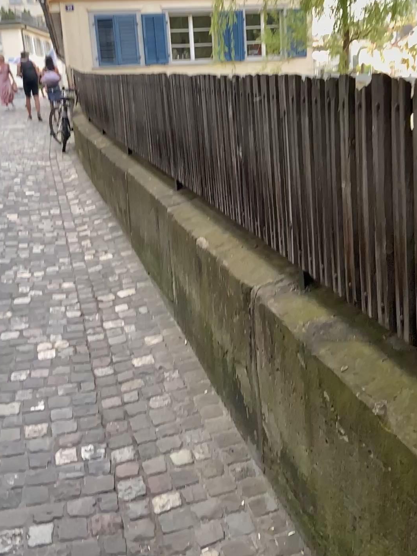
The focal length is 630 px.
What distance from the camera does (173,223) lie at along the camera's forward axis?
3.30m

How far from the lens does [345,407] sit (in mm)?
1516

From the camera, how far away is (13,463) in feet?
7.99

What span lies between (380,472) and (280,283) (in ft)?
2.74

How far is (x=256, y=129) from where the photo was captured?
2142 mm

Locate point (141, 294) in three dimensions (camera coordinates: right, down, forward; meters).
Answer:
(-0.42, 0.11, 3.99)

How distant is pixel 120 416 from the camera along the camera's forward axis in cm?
273

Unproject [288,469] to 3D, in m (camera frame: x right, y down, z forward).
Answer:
(0.25, 0.60, 2.01)

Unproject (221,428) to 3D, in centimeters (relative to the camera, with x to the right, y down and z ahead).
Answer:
(5, 60, 257)

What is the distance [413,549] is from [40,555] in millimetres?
1218

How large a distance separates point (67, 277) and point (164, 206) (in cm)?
117

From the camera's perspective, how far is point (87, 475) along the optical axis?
2365 mm

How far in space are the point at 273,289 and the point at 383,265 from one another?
2.13ft

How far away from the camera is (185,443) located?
251 cm

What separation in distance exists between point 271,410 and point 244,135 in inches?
38.3

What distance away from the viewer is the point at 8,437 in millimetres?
2596

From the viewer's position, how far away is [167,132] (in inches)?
139

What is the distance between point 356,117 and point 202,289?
4.68ft
